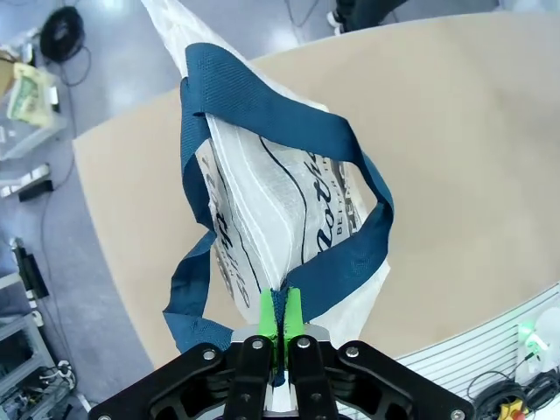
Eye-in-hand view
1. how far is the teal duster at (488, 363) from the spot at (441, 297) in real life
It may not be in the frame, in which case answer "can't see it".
can't see it
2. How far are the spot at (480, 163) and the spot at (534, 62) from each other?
roughly 27.8 cm
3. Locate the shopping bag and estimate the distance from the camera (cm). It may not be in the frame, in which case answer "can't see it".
(289, 211), 15.4 cm
